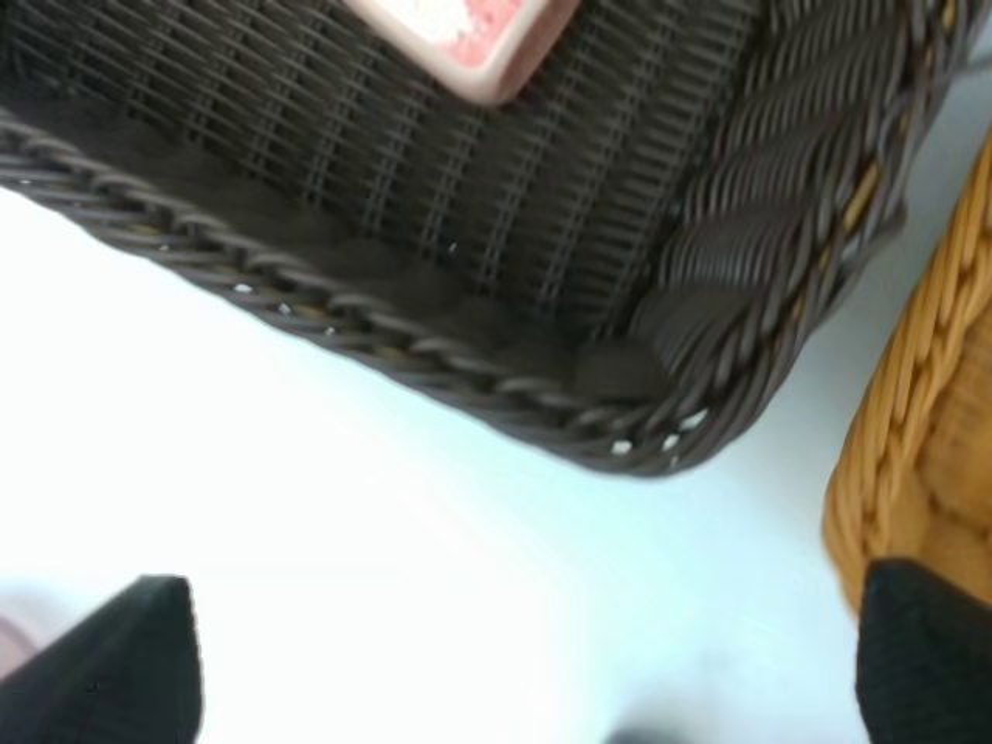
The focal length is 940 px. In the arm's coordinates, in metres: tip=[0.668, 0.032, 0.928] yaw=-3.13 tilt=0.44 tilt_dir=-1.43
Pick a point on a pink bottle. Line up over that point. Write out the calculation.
Pink bottle: at (484, 47)
Going straight down, the gripper lands at: (522, 490)
Error right in the image ≈ -0.012 m
Error up in the image ≈ 0.124 m
Image right, in the arm's axes = (cos(yaw), sin(yaw)) = (cos(-3.13), sin(-3.13)) = (-1.000, -0.012)
Image up, in the arm's axes = (-sin(yaw), cos(yaw)) = (0.012, -1.000)
Move = error right × image right + error up × image up = -0.012 × (-1.000, -0.012) + 0.124 × (0.012, -1.000) = (0.013, -0.124) m
New position = tip + move = (0.668, 0.032) + (0.013, -0.124) = (0.681, -0.092) m
Length of the move = √(0.013² + (-0.124)²) = 0.125 m
Lined up before moving (within 0.02 m)? 0.125 ≥ 0.02, so no
